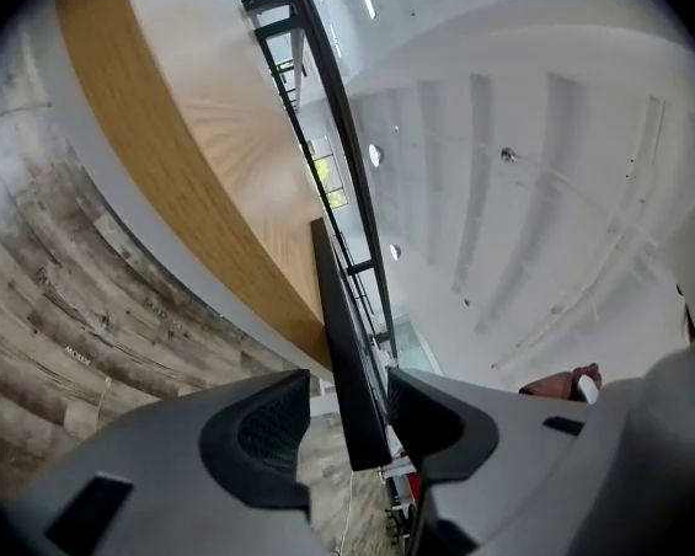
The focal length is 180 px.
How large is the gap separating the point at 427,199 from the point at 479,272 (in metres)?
2.516

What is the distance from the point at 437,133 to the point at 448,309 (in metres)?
5.108

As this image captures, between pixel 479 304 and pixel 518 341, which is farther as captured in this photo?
pixel 479 304

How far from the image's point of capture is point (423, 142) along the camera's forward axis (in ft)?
13.103

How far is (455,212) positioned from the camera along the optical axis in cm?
409.0

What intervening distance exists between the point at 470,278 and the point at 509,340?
5.975ft

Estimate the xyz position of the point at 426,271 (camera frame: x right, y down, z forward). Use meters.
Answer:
(2.726, -0.240, 6.167)

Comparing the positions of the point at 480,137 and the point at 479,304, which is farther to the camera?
the point at 479,304

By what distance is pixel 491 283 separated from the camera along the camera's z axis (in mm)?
3690

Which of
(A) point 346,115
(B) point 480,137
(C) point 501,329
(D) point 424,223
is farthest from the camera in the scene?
(D) point 424,223

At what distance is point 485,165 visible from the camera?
2709mm

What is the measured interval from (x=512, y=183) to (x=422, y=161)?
271.9cm

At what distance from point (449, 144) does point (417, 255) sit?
3.750 meters

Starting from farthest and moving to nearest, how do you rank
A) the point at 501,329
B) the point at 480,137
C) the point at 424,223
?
the point at 424,223 > the point at 501,329 > the point at 480,137

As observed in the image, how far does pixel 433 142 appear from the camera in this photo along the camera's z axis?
3.691m

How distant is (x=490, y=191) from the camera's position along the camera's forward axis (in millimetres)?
2866

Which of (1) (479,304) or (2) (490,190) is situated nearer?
(2) (490,190)

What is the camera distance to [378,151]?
12.483 feet

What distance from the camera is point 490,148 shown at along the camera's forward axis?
2.412 metres

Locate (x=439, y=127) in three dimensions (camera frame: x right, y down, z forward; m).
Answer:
(2.057, -3.394, 3.267)

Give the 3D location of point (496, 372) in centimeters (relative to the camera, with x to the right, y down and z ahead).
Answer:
(409.5, 258.4, 398.3)

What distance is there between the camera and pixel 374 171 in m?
7.093

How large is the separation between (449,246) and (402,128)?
3682 millimetres
